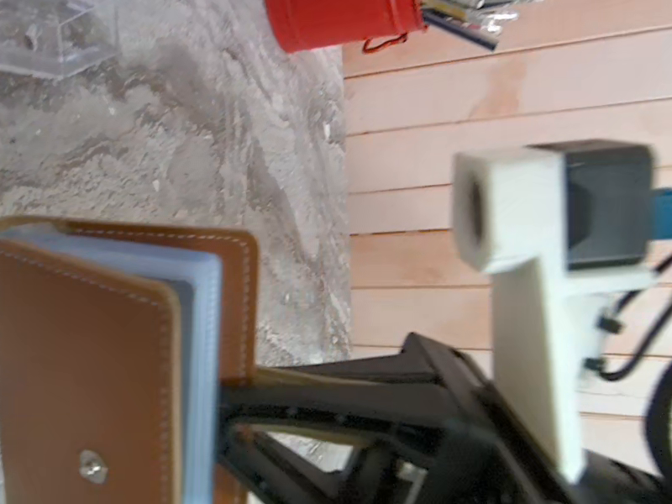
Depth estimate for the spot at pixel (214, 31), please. Depth: 0.363 m.
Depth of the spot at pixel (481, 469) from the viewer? Looks like 0.171 m.
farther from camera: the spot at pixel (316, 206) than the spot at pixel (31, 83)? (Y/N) Y
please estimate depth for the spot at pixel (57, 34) That's 0.230 m.
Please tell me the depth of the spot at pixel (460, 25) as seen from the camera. 0.425 m from the camera.
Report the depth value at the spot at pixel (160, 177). It's about 0.302 m away.
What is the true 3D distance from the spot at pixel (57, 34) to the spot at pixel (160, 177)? Looks like 0.090 m.
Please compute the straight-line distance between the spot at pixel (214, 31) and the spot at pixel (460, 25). Close to 0.180 m.
